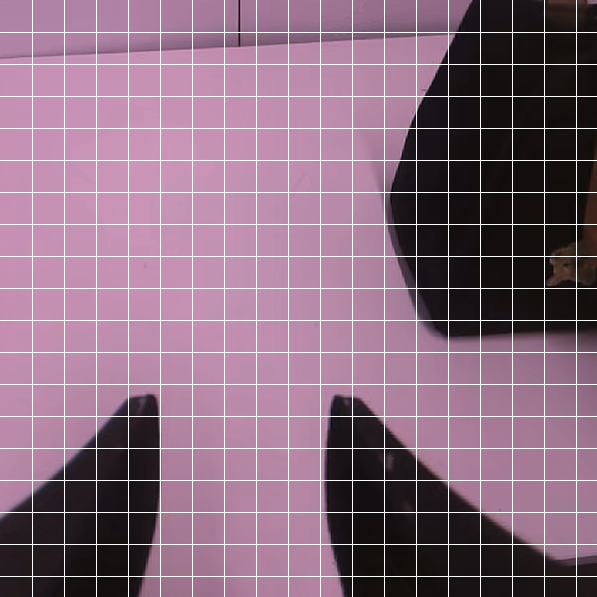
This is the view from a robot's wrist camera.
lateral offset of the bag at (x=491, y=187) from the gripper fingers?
12.8 cm to the right
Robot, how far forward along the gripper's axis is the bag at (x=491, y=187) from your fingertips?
21.1 cm
